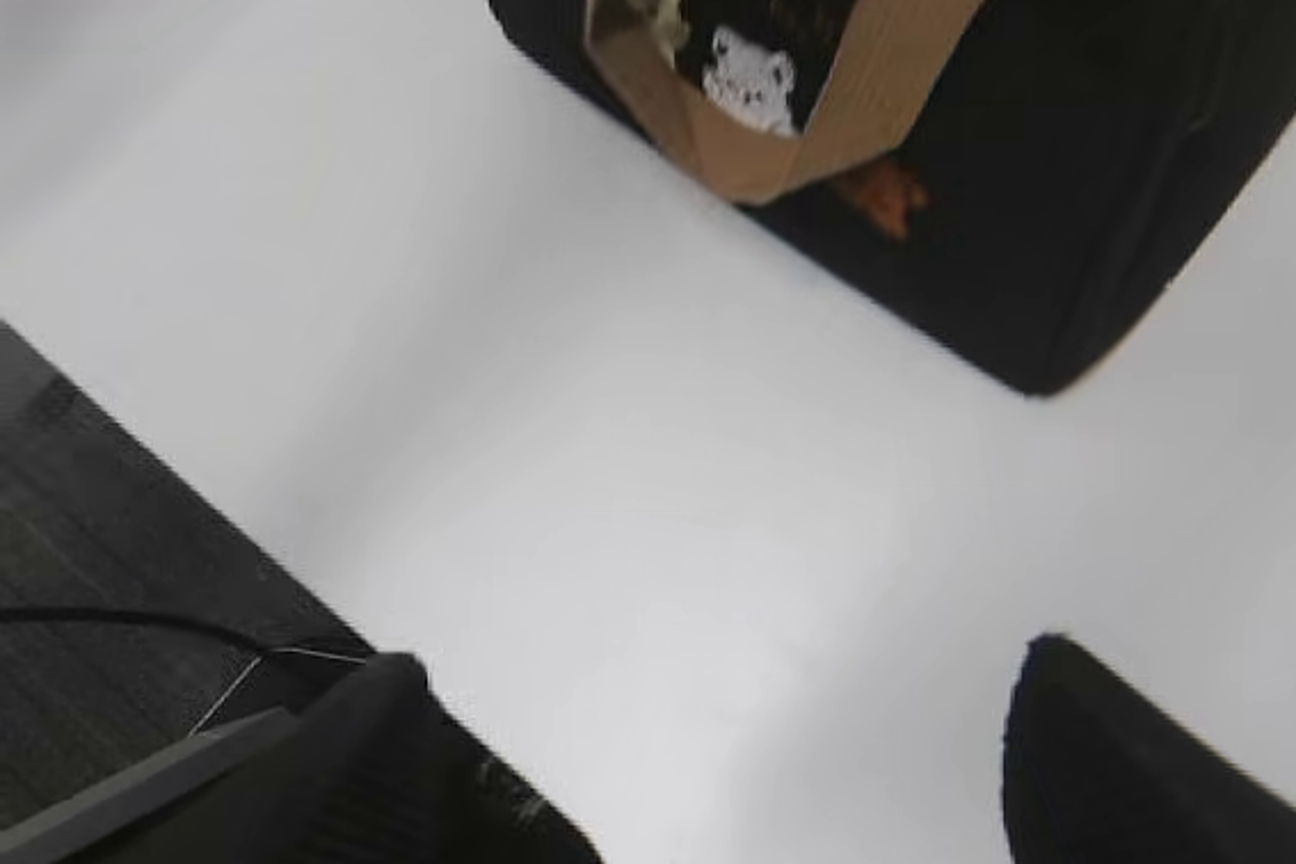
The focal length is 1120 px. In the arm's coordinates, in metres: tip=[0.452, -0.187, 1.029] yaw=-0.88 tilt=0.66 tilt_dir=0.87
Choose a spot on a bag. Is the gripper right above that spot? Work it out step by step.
Bag: pixel (769, 92)
Spot straight below the gripper: (817, 744)
Gap right in the picture: about -0.007 m
Gap up in the picture: about 0.199 m
Picture right, in the arm's axes = (cos(yaw), sin(yaw)) = (cos(-0.88), sin(-0.88)) = (0.637, -0.771)
Picture up, in the arm's axes = (-sin(yaw), cos(yaw)) = (0.771, 0.637)
Move = gap right * picture right + gap up * picture up = -0.007 * (0.637, -0.771) + 0.199 * (0.771, 0.637) = (0.149, 0.132) m
New position = tip + move = (0.452, -0.187) + (0.149, 0.132) = (0.601, -0.055) m
Length of the move = sqrt(0.149^2 + 0.132^2) = 0.199 m
Lined up (within 0.02 m)? 0.199 >= 0.02, so no
